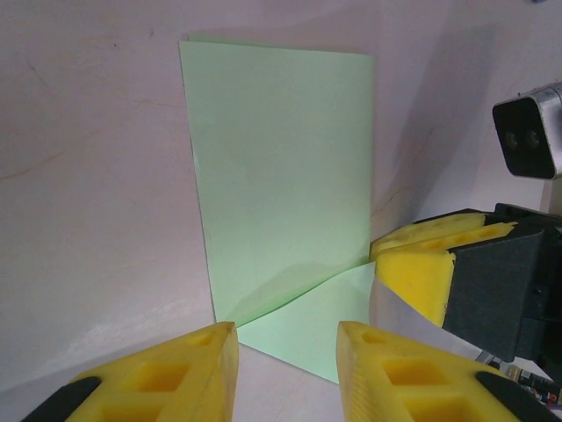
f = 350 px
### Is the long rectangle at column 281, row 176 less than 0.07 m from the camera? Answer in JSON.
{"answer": false}

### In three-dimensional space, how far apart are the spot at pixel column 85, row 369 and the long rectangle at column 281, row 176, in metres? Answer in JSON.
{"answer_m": 0.092}

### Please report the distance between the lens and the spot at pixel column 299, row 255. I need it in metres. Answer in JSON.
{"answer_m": 0.156}

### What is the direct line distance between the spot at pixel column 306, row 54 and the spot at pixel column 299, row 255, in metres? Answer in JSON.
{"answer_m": 0.085}

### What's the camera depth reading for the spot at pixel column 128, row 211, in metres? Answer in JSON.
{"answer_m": 0.100}

